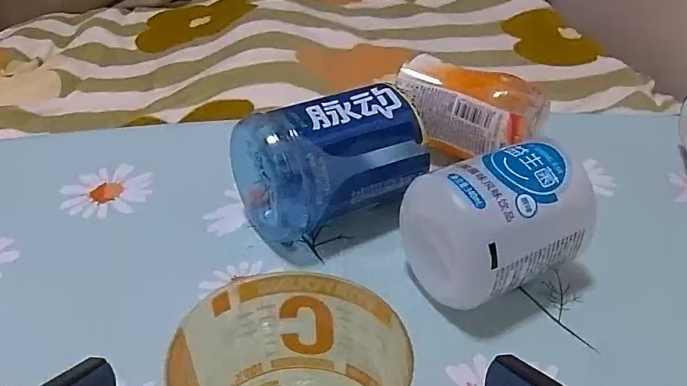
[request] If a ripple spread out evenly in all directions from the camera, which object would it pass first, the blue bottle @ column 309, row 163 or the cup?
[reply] The cup.
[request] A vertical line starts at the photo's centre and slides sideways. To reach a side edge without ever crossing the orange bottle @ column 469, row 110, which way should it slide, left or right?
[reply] Left.
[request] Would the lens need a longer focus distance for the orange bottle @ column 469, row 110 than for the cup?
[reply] Yes.
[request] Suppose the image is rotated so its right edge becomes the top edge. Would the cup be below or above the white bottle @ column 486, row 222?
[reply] Below.
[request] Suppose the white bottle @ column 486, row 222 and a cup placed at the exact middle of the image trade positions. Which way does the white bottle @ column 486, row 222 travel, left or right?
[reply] Left.
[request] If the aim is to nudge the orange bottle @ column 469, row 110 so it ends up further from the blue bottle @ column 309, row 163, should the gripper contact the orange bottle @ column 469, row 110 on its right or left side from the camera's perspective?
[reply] Left.
